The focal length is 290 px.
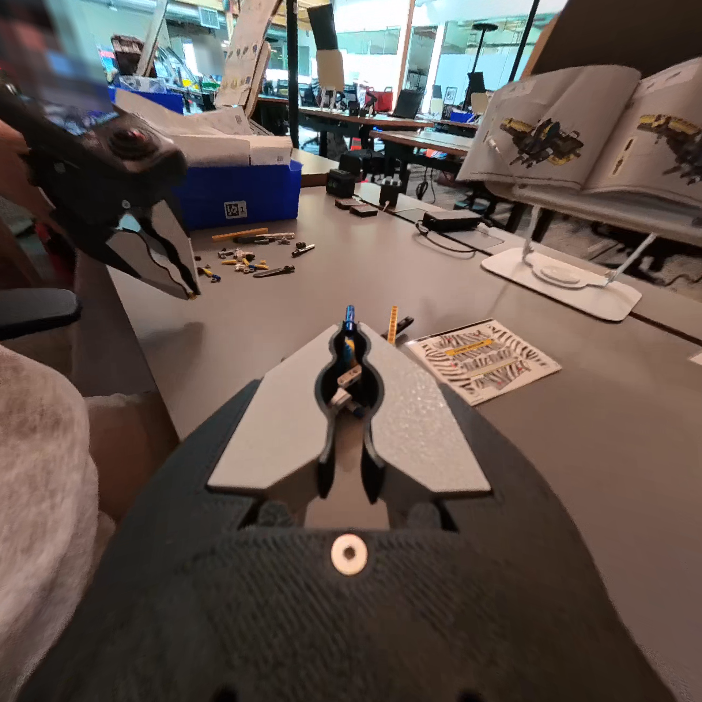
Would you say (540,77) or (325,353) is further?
(540,77)

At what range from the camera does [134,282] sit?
15.42 inches

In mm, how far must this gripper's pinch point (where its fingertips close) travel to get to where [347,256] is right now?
392

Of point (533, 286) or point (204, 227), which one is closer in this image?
point (533, 286)

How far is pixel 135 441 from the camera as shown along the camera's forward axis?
27.8 cm

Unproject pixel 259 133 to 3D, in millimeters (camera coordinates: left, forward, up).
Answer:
(371, 1197, 885)

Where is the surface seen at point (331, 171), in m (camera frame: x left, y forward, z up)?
(0.051, 0.787, 0.479)

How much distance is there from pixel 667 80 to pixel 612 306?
26.8 centimetres

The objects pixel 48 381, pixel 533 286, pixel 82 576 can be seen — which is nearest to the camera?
pixel 82 576

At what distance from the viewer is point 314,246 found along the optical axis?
535 millimetres

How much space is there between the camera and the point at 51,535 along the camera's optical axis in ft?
0.54

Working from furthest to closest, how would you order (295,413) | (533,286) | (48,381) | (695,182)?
(533,286)
(695,182)
(48,381)
(295,413)

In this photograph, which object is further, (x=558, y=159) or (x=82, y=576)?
(x=558, y=159)

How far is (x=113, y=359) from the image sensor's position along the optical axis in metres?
0.69

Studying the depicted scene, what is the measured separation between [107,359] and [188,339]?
542mm

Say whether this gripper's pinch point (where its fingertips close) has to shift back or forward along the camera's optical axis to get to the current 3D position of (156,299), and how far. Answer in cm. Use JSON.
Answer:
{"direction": "forward", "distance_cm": 21.3}

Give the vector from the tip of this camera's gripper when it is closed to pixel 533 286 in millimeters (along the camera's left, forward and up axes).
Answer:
(-296, 324, 91)

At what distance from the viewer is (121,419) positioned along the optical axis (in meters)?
0.29

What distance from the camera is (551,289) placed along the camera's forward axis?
474 mm

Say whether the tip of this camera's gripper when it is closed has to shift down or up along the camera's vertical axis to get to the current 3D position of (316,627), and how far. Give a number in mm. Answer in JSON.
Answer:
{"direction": "down", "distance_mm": 54}

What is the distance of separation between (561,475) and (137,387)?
30.78 inches

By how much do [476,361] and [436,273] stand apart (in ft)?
0.71

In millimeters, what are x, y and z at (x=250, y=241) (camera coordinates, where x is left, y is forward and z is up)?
(176, 515, 192)

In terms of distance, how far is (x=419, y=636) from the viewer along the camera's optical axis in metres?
0.04

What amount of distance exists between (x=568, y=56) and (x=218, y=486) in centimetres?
59.6

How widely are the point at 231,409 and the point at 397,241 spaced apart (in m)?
0.57

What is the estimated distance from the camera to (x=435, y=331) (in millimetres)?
368
